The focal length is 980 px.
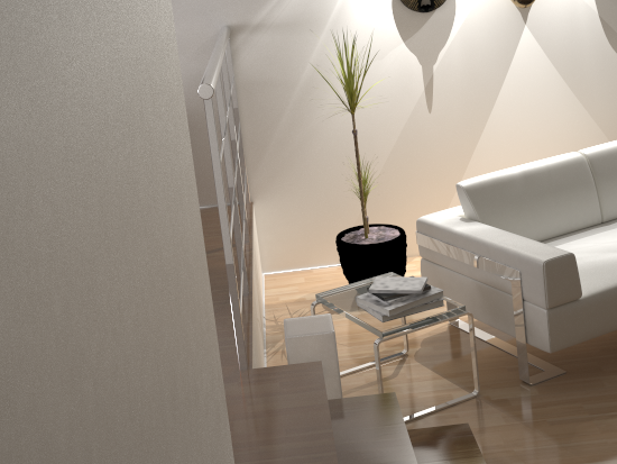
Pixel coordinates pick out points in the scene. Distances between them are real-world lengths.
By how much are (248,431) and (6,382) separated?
2.59 metres

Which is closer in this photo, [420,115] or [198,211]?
[198,211]

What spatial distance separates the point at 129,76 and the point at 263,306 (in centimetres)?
415

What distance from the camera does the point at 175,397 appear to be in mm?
1460

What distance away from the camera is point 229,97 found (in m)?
4.84

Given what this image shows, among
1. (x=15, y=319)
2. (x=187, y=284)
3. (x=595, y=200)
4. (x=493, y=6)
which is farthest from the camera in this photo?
(x=493, y=6)

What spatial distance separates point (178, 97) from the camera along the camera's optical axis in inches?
78.6

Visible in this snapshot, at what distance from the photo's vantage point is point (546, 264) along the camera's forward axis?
157 inches

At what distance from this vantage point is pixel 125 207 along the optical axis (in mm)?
1181

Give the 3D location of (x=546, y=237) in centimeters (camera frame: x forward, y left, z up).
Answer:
(477, -112, -2)

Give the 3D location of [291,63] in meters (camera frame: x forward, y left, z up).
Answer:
(5.59, 0.10, 0.97)

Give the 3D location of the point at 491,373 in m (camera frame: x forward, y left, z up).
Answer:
(4.41, -0.79, -0.60)

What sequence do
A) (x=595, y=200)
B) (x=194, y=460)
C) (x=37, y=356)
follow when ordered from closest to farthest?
(x=37, y=356)
(x=194, y=460)
(x=595, y=200)

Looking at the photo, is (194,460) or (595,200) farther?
(595,200)

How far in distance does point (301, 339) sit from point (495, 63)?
256 centimetres

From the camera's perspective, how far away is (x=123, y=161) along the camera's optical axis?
1.21 metres

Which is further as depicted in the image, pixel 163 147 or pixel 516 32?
pixel 516 32

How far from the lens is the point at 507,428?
3962mm

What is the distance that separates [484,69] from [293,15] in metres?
1.14

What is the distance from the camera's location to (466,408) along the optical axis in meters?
4.14

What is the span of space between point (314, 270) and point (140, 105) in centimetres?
454

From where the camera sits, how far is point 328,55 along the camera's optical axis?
18.3ft

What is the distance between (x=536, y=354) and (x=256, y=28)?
2.35 meters
